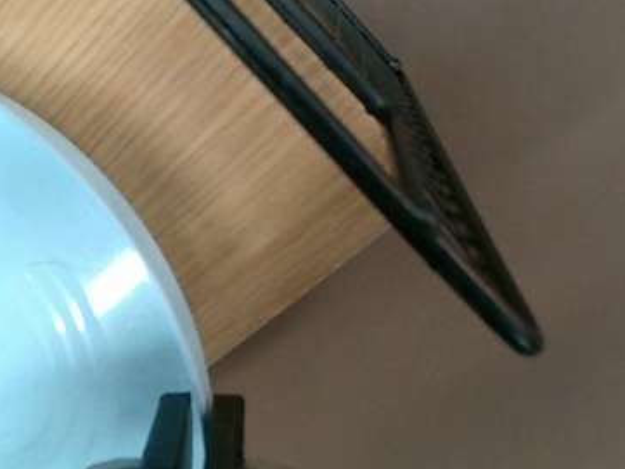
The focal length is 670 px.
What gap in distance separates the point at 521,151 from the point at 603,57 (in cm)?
5.7

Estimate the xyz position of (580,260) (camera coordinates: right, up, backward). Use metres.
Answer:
(0.140, -0.013, -0.366)

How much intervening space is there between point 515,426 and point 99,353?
304 mm

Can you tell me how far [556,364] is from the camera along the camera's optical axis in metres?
0.392

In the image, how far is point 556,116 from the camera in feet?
1.106

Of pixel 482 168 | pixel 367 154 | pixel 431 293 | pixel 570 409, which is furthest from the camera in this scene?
pixel 570 409

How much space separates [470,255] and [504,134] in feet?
0.818

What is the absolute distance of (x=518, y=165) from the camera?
0.347m

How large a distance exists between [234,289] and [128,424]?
4.9cm

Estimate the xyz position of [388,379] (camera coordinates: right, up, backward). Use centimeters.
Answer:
(4.3, -8.4, -40.1)

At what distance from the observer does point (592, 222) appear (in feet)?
1.173

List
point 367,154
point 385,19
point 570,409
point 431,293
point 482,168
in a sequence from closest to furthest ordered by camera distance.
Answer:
1. point 367,154
2. point 385,19
3. point 482,168
4. point 431,293
5. point 570,409

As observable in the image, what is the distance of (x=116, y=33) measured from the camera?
6.70 inches

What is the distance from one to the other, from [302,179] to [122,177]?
5.1 cm

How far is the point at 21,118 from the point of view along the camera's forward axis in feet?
0.468

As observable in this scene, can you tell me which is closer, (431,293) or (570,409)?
(431,293)

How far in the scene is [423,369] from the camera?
39.7cm

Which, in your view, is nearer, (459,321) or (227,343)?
(227,343)

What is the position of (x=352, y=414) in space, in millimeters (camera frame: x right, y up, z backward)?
(23, -107, -412)

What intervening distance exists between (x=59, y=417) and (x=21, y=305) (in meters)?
0.035

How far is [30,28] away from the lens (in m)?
0.171

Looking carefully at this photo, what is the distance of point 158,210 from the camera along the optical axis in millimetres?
191

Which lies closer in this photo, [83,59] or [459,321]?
[83,59]
